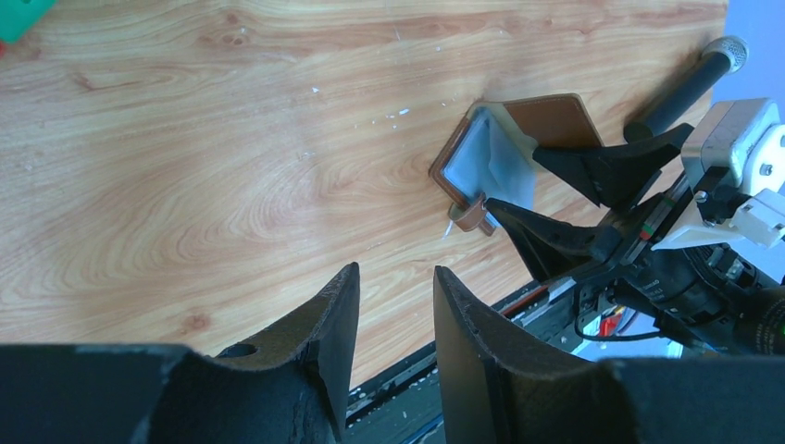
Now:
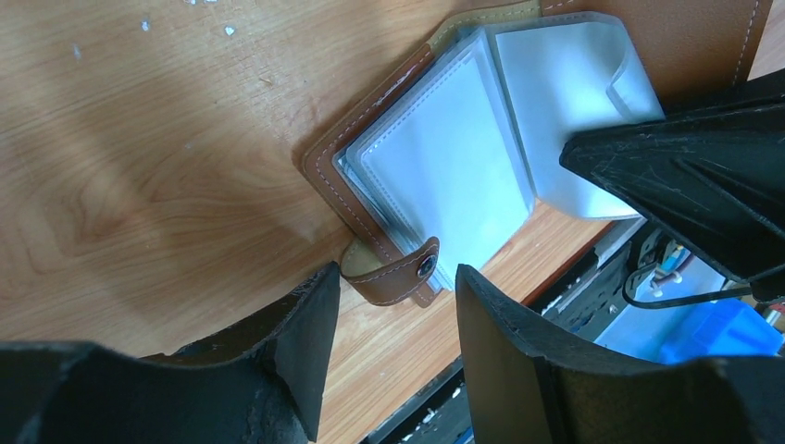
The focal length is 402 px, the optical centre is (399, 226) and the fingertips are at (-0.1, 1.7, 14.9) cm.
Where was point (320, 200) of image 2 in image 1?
[439, 187]
